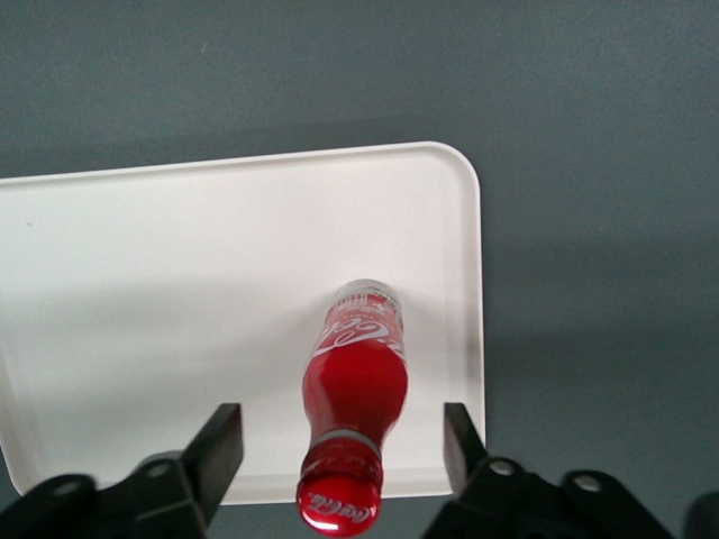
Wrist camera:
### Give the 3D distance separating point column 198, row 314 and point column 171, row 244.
55 millimetres.

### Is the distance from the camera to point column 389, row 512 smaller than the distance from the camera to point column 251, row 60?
No.

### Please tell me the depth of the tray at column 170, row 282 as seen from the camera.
316 millimetres.

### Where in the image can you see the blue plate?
Not in the image.

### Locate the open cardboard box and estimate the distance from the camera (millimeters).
No open cardboard box in this image.

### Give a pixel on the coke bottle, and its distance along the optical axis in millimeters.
column 354, row 393, 180 millimetres

